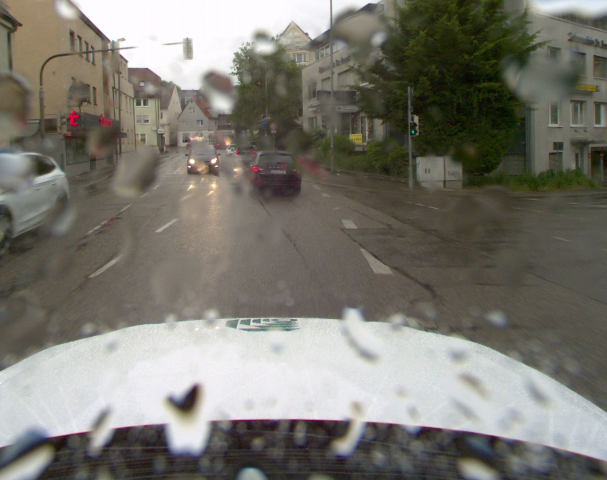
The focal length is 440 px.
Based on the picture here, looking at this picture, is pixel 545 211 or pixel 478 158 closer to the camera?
pixel 545 211

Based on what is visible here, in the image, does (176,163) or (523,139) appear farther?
(176,163)

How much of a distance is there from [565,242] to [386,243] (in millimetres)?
3481

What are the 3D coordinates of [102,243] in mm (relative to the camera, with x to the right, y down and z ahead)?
(-3386, 66, 7215)

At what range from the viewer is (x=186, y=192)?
14.9m

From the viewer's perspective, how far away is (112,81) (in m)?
31.5

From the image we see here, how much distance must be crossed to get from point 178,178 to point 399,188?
32.8 ft

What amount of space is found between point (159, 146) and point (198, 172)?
49422 mm

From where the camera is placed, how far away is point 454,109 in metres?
19.8

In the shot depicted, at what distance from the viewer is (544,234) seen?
9.53 metres

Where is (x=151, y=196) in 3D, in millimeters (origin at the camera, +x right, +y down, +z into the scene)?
(-4863, -1323, 13603)

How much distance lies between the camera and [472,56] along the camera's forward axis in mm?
18103

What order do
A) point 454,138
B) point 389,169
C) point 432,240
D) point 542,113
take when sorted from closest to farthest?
point 432,240, point 454,138, point 389,169, point 542,113

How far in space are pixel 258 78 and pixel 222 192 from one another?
124 ft

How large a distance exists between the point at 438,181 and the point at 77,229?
16.6 metres

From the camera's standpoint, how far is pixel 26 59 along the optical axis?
2006cm

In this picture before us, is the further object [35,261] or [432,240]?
[432,240]

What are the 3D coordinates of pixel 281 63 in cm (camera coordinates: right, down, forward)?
(-266, -1987, 4814)

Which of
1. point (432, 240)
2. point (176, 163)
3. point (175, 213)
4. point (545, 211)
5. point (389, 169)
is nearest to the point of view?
point (432, 240)

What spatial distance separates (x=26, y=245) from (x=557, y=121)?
30645 mm

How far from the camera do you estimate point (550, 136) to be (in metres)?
27.6

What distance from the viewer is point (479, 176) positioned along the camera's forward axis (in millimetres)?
24648

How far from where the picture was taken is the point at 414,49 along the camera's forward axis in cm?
1826
